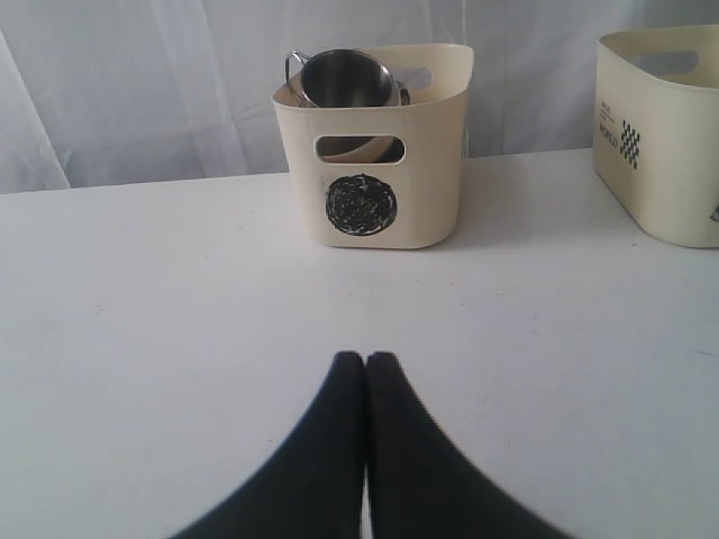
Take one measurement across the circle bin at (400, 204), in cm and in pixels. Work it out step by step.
Real size: about 15.6 cm
Edges: (284, 146), (461, 146)
Size in the image = 461 - 284 = 177 px
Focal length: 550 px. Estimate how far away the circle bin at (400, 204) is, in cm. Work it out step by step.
Distance from the camera = focal length * real size / size in the image = 550 * 15.6 / 177 = 48.5 cm
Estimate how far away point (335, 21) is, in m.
0.704
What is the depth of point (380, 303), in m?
0.456
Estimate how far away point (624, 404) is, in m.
0.342
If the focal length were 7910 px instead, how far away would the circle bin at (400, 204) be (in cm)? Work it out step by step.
Distance from the camera = focal length * real size / size in the image = 7910 * 15.6 / 177 = 697.2 cm
